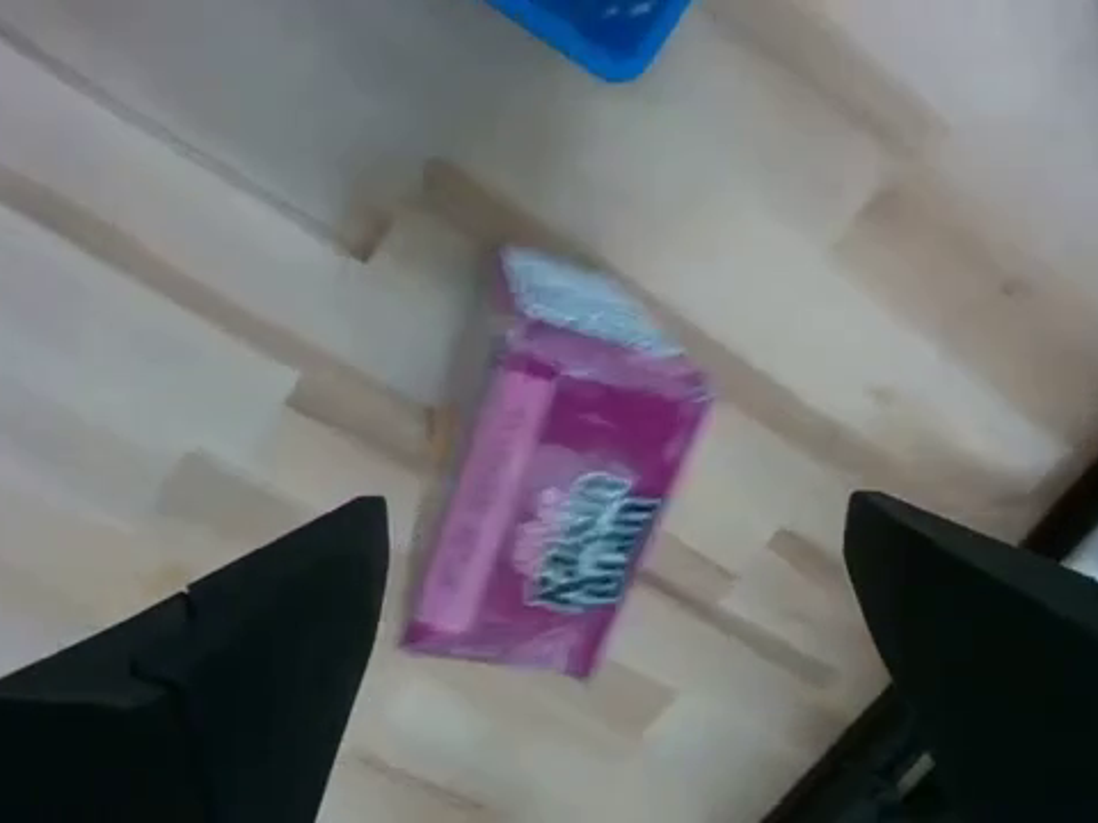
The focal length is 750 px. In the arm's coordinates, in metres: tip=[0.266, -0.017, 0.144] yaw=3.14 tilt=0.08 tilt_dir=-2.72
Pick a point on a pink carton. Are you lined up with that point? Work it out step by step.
Pink carton: pixel (598, 398)
Spot straight below the gripper: (612, 457)
Error right in the picture ≈ -0.003 m
Error up in the picture ≈ 0.011 m
Picture right, in the arm's axes = (cos(yaw), sin(yaw)) = (cos(3.14), sin(3.14)) = (-1.000, 0.002)
Picture up, in the arm's axes = (-sin(yaw), cos(yaw)) = (-0.002, -1.000)
Move = error right × picture right + error up × picture up = -0.003 × (-1.000, 0.002) + 0.011 × (-0.002, -1.000) = (0.003, -0.011) m
New position = tip + move = (0.266, -0.017) + (0.003, -0.011) = (0.269, -0.028) m
Length of the move = √(0.003² + (-0.011)²) = 0.011 m
Lined up (within 0.02 m)? 0.011 < 0.02, so yes
